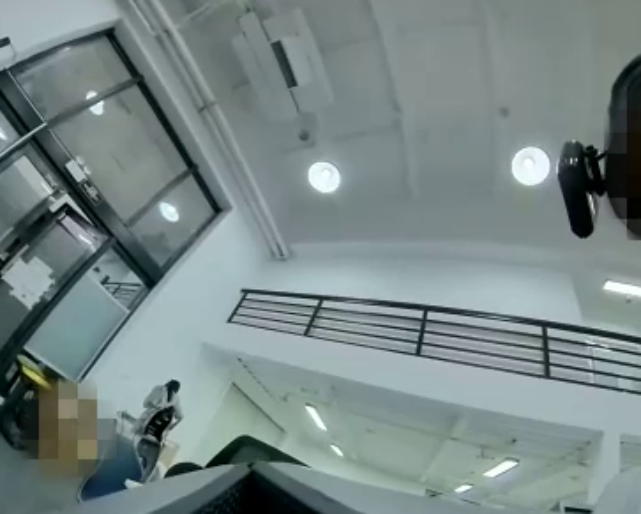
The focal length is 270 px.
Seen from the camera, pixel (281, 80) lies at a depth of 3.58 metres.
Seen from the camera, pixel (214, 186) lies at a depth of 4.44 metres.
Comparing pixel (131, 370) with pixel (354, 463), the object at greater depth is pixel (354, 463).
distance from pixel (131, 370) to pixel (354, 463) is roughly 6.25 metres
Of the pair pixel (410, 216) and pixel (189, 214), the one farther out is pixel (410, 216).
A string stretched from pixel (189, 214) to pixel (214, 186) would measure 0.66 metres.
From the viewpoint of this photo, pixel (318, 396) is 4.18 metres away.
